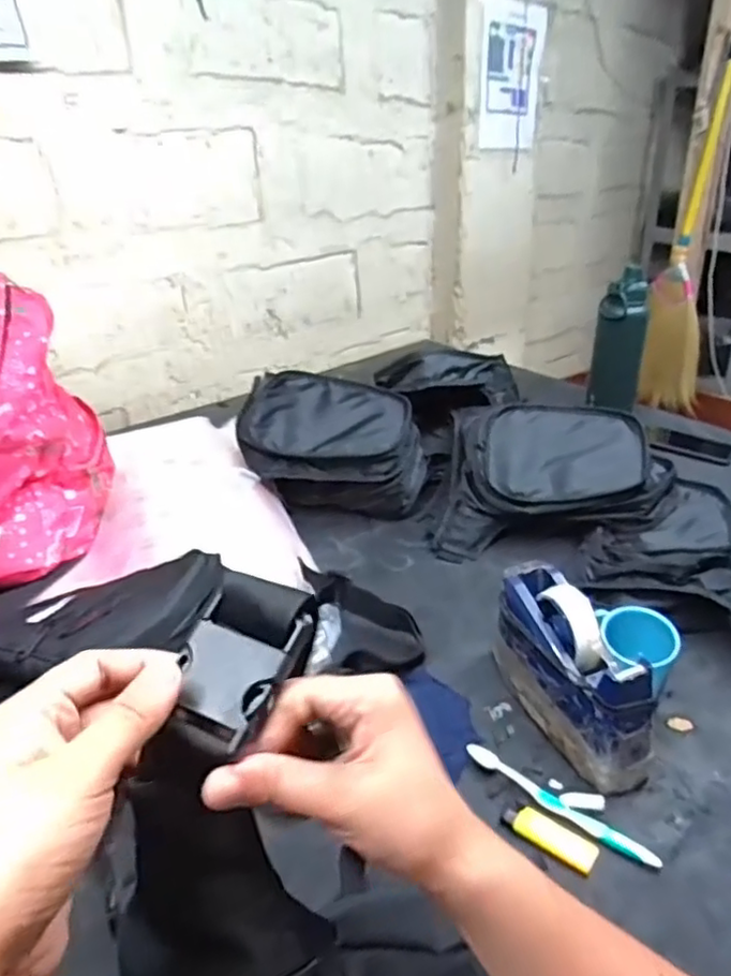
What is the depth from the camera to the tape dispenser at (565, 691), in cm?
64.3
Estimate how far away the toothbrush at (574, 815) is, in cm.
57.3
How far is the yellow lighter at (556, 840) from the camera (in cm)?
54.5
